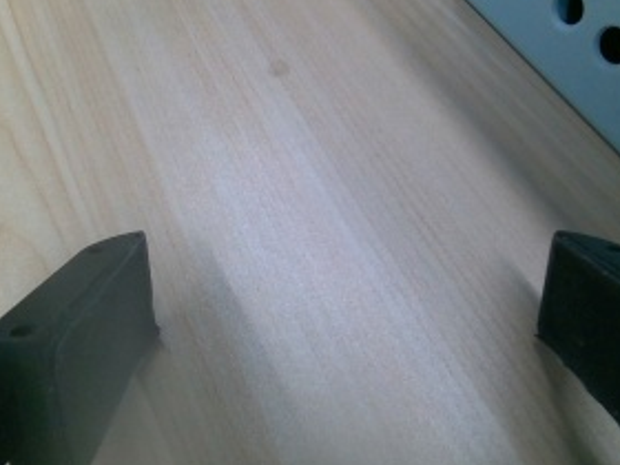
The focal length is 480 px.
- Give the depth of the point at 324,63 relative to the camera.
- 13.8 centimeters
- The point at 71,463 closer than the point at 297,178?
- yes
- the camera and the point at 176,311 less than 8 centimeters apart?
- no
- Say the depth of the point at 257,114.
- 12.8 centimeters
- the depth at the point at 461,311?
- 10.2 centimeters
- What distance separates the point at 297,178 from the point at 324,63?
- 4.1 centimeters
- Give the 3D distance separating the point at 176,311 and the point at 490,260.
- 7.0 centimeters
